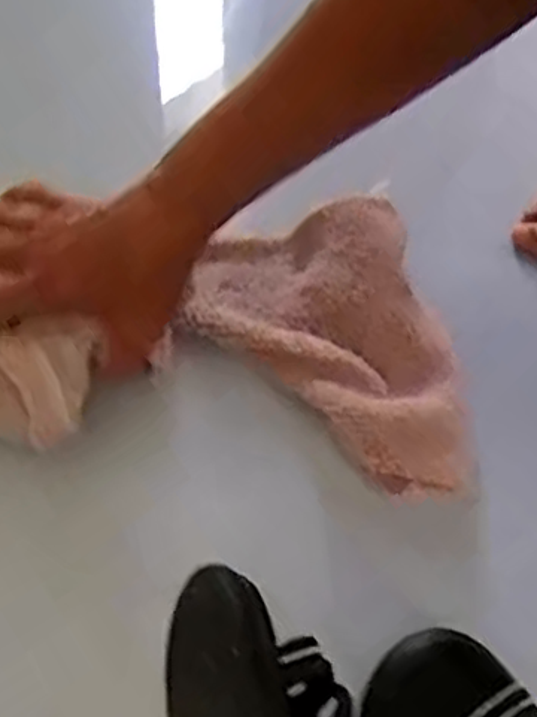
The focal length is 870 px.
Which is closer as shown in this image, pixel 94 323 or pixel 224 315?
pixel 94 323

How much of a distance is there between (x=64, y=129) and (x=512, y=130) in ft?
2.34

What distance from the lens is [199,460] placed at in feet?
2.10

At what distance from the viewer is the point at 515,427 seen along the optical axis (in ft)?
2.31

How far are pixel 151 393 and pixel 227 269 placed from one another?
104mm

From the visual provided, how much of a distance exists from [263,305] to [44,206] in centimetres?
16.3

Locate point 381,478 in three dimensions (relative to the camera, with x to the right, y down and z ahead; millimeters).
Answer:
(70, 74, 544)

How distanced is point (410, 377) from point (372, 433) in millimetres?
54

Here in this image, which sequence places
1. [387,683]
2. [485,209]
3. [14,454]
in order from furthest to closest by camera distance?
[485,209] > [14,454] > [387,683]

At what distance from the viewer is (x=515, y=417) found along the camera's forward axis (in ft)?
2.31

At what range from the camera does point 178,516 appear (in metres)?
0.65

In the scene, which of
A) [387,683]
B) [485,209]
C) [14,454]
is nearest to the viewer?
[387,683]

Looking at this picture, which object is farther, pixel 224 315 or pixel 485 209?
pixel 485 209

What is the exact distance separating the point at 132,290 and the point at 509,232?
33.3 cm

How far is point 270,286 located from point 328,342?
0.223ft

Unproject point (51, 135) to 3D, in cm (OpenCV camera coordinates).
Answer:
(-29.1, -29.9, 115.2)

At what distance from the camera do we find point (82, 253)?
1.570ft

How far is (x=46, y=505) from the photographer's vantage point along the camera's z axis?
1.974ft

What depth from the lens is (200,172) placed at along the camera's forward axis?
458mm

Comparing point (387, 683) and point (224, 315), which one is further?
point (224, 315)

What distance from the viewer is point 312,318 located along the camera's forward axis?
58.5cm

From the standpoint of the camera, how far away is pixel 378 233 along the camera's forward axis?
606 millimetres

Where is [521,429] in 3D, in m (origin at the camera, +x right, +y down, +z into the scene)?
(0.202, 0.056, 0.703)
